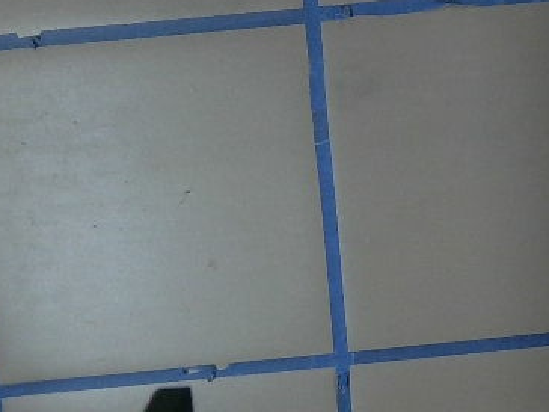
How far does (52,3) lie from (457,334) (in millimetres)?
355

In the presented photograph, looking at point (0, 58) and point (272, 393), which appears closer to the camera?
point (0, 58)

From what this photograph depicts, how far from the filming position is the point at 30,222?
19.66 inches

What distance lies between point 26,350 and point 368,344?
240mm

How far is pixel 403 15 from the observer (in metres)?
0.447

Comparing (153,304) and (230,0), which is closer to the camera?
(230,0)

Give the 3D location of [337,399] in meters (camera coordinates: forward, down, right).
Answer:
(0.516, 0.138, 0.046)

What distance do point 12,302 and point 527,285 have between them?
358 mm

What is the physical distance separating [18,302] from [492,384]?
1.110 feet

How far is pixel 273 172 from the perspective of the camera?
0.479 metres

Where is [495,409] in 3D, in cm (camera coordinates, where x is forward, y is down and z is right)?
(51.0, 14.8, 16.1)

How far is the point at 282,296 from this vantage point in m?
0.500

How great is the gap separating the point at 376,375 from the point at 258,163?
174 mm

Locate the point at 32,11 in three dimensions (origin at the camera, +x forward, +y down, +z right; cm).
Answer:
(46.5, -12.7, -15.6)

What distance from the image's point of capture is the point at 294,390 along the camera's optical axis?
1.694ft

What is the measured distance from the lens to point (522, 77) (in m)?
0.451

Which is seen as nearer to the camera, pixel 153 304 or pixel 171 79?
pixel 171 79

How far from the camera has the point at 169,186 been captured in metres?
0.487

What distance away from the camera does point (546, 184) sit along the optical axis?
1.534 ft

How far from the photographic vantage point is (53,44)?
469mm

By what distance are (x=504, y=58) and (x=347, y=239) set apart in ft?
0.534
